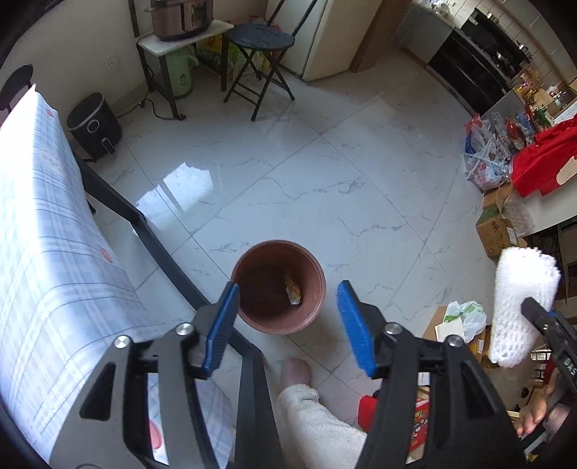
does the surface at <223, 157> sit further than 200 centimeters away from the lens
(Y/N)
N.
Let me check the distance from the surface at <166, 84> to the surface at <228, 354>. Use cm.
117.5
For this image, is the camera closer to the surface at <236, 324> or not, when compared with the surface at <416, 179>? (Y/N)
Y.
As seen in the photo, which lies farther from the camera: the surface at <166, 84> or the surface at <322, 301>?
surface at <166, 84>
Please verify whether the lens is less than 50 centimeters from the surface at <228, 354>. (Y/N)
N.
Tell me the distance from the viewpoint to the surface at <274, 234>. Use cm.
88.4
